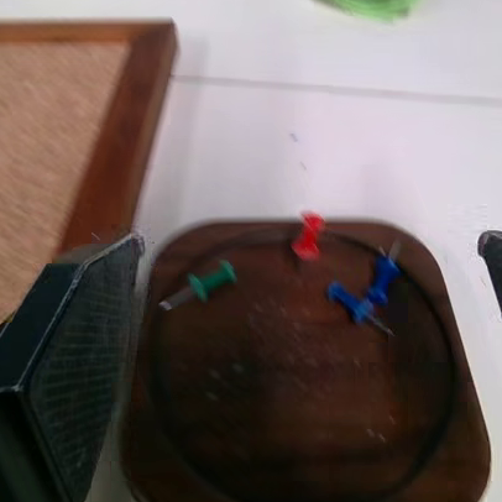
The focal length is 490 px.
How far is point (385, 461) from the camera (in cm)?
12.3
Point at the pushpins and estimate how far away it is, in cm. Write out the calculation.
Location: (353, 303)
Opposite edges: (330, 283), (385, 333)
Span in pixels = sqrt((385 - 330)^2 + (333 - 283)^2) = 74 px
Real span ≈ 2.2 cm
Depth = focal length * real span / span in pixels = 490 * 2.2 / 74 = 14.6 cm
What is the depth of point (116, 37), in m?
0.243
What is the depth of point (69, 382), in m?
0.066
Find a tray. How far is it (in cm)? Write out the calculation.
Location: (306, 365)
Opposite edges: (135, 370), (469, 370)
Span in pixels = 469 - 135 = 334 px
Real span ≈ 9.4 cm
Depth = focal length * real span / span in pixels = 490 * 9.4 / 334 = 13.8 cm
